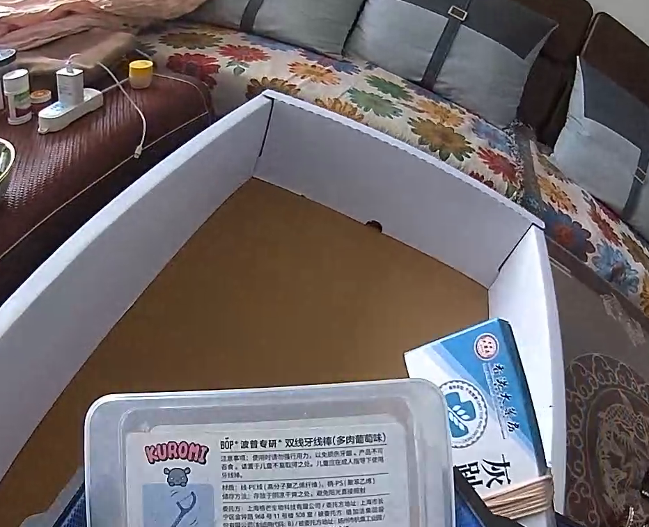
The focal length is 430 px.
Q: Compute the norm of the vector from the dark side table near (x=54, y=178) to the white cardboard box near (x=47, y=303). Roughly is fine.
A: About 42 cm.
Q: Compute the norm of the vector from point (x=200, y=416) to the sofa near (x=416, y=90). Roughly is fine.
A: About 128 cm.
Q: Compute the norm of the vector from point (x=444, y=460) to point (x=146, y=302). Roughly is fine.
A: About 28 cm.
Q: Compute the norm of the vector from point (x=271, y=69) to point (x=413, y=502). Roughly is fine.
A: About 105 cm.
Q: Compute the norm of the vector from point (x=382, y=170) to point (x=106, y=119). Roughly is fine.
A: About 49 cm.
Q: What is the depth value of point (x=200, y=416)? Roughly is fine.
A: It's roughly 9 cm from the lens.
